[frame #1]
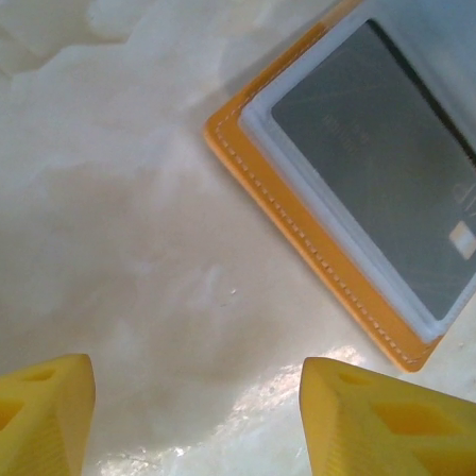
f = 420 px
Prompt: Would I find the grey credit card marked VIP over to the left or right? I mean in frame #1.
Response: right

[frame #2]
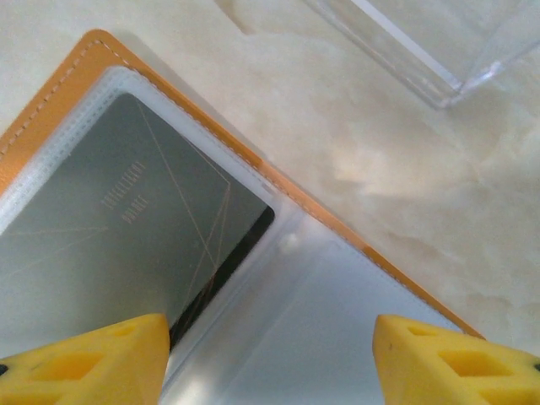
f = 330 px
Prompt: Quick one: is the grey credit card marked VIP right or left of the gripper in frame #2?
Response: left

